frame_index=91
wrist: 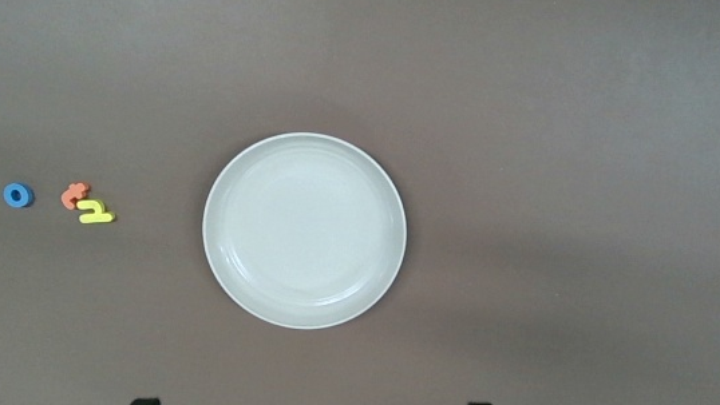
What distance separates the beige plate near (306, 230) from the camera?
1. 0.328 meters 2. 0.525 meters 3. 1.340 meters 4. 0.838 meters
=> 2.
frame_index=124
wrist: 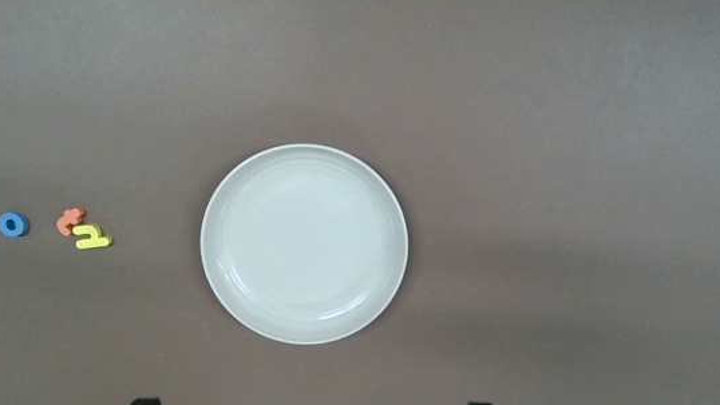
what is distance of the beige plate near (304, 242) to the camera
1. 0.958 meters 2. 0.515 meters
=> 2.
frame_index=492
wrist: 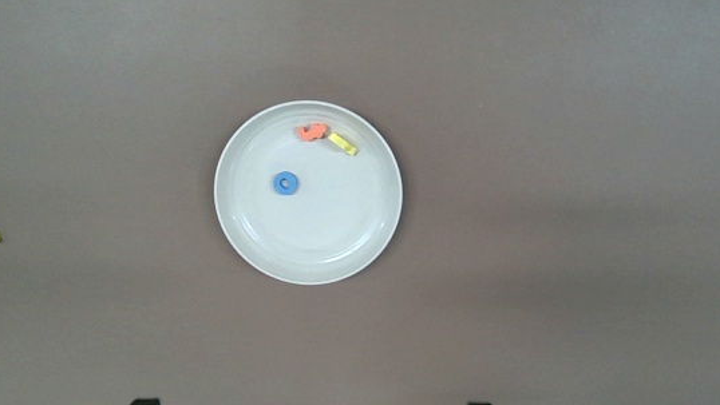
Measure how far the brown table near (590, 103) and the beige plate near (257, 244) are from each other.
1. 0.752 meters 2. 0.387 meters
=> 2.
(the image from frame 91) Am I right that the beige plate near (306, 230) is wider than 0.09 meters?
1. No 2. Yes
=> 2.
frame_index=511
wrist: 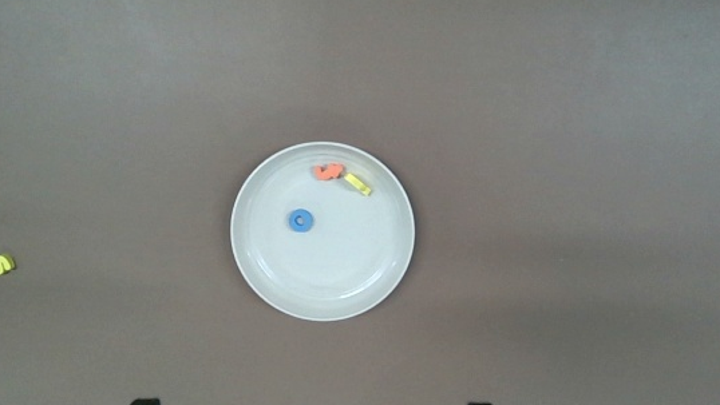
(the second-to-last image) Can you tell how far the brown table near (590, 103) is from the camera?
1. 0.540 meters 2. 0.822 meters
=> 1.
